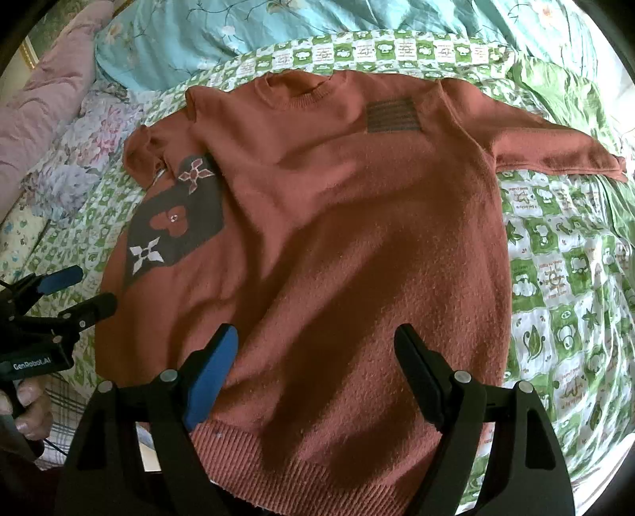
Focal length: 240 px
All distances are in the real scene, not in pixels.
(1) Between the point at (386,297) and the point at (194,290), what's the distance? A rough figure will do.
Solution: Estimated: 17 cm.
(2) Is the point at (319,161) farther from the camera than the point at (194,290), or is it the other way around?
Solution: That's the point at (319,161).
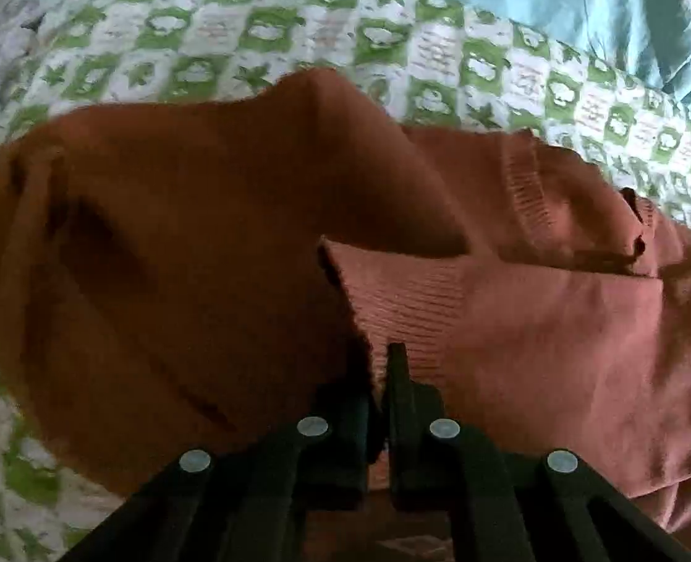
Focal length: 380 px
(3) Between the point at (546,132) and the point at (330,112), what's the distance? A rough figure will do.
Solution: Estimated: 18 cm.
(4) Is the point at (173,285) farther from the camera than the point at (206,90), or is it the other way around?
Solution: That's the point at (206,90).
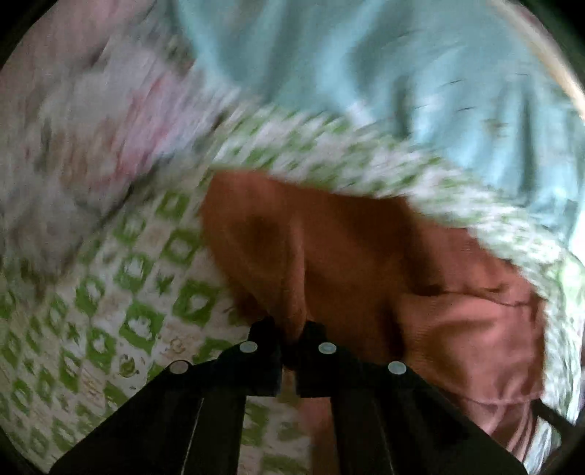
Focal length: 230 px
(5) Between the point at (283,163) and the point at (400,312), what's the distance? A rough figure will do.
Solution: Estimated: 21 cm.
(6) Is the point at (400,312) farther from the camera than the point at (325,200), or is it the other way around?
Solution: That's the point at (325,200).
